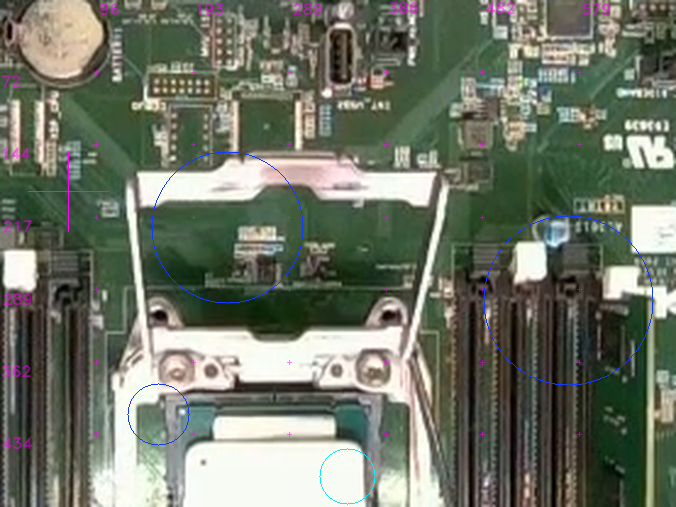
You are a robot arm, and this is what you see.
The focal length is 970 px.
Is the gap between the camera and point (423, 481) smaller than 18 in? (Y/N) Y
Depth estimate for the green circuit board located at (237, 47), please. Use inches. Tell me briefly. Estimated at 9.0 in.
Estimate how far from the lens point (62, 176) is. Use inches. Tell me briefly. I'd say 8.9 in.
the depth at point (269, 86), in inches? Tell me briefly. Point (269, 86) sits about 9.1 in away.
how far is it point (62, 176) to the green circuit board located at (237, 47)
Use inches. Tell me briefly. Straight line: 2.1 in.
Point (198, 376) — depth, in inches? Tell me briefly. The camera is 8.9 in from point (198, 376).
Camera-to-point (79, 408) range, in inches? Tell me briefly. The depth is 8.9 in.
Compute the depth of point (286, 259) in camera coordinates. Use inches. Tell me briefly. Roughly 9.2 in from the viewpoint.
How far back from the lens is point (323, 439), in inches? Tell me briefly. 9.0 in from the camera.
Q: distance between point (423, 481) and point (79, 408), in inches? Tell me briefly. They're about 3.3 in apart.
